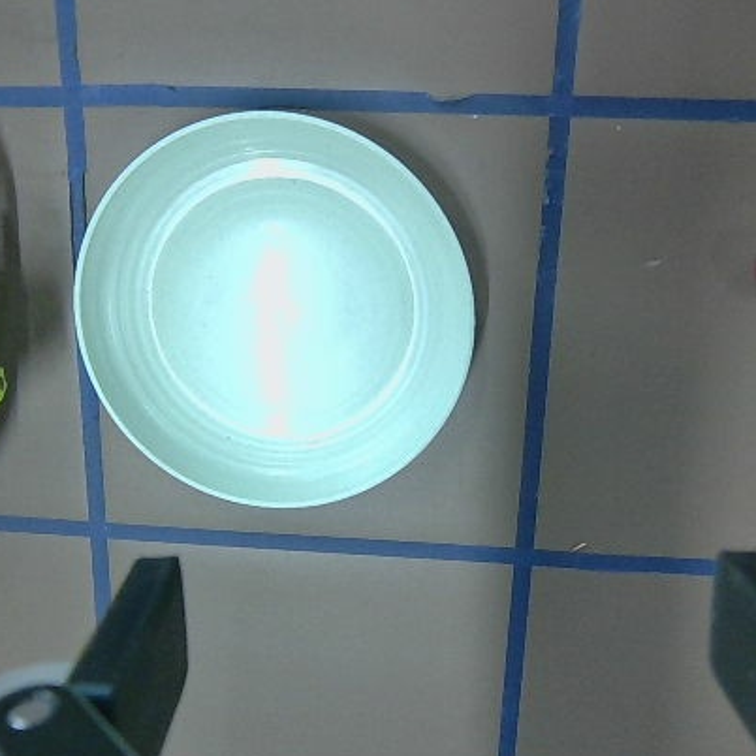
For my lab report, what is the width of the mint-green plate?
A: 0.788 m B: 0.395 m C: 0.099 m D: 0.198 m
D
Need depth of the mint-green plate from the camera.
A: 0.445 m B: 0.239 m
A
